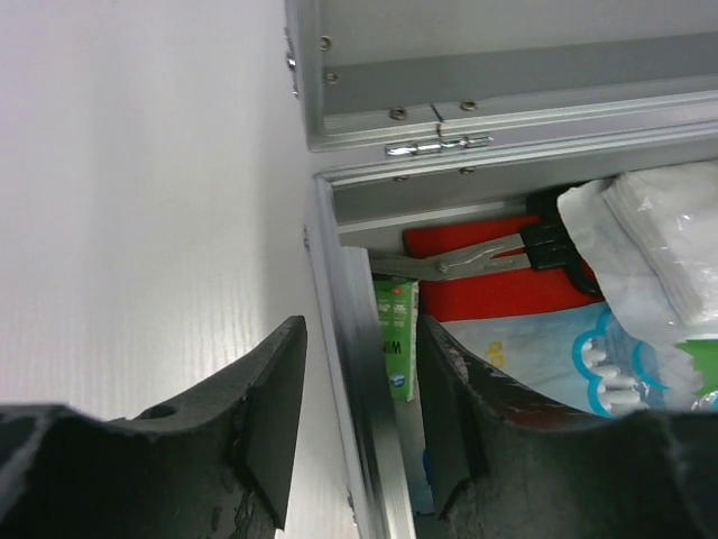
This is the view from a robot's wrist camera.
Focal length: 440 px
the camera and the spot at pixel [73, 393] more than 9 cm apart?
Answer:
Yes.
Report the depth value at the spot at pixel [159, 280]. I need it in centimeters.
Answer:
21.9 cm.
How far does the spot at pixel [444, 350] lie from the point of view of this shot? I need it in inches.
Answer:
4.2 in.
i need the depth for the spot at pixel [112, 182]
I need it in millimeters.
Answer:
217 mm.
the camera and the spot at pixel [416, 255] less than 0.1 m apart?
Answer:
No.
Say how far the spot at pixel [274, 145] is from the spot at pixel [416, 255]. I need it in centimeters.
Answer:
9.4 cm.
